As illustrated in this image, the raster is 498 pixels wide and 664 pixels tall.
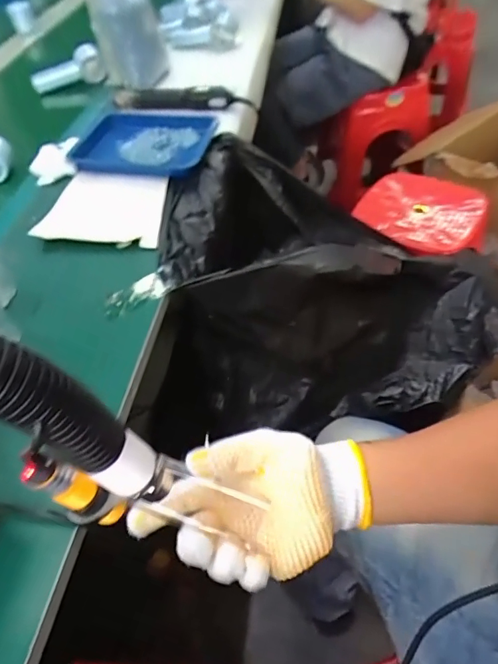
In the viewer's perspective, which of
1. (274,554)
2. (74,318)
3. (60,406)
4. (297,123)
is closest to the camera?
(60,406)

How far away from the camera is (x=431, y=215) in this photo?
1.101 meters

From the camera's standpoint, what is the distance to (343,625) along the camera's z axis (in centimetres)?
90.8

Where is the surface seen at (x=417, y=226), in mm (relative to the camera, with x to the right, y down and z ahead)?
(411, -259, 1117)

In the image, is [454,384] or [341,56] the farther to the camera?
[341,56]

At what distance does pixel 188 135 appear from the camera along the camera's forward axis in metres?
0.774

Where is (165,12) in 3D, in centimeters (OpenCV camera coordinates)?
(-21.9, -83.9, 120.3)

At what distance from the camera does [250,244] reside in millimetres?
939

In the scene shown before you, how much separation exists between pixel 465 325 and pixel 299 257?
1.004 ft

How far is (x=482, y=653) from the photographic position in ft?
1.292

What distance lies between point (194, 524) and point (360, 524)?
5.36 inches

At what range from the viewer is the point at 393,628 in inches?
18.35

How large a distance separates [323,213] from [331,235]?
40mm

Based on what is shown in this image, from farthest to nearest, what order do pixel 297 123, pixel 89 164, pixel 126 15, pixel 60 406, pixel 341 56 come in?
1. pixel 297 123
2. pixel 341 56
3. pixel 126 15
4. pixel 89 164
5. pixel 60 406

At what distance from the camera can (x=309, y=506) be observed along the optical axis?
0.341m

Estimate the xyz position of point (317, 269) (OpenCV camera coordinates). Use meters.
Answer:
(0.092, -0.084, 0.620)

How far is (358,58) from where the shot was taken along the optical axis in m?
1.372

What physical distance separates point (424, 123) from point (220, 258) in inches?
61.81

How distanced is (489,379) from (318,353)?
67.8 cm

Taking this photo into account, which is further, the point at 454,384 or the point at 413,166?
the point at 413,166

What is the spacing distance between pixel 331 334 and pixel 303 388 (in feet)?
0.356

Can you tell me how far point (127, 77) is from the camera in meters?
0.959

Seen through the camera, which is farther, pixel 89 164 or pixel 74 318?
pixel 89 164
